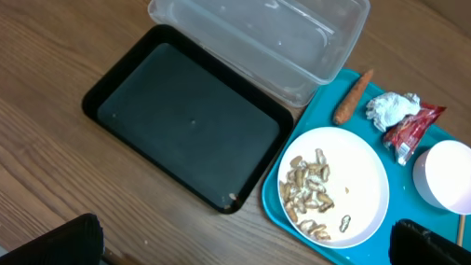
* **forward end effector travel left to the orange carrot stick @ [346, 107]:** 397 mm.
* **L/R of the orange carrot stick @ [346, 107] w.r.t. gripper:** Right.
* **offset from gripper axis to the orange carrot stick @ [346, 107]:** 166 mm to the right and 126 mm down.
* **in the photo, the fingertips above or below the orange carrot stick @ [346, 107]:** Below.
